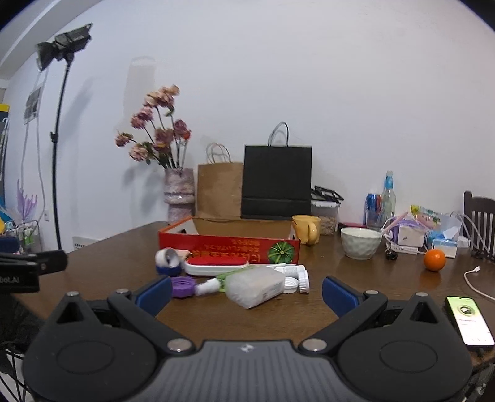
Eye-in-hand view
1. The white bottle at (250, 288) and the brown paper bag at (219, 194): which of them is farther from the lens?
The brown paper bag.
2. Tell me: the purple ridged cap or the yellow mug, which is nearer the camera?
The purple ridged cap.
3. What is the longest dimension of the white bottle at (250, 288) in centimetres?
10.2 centimetres.
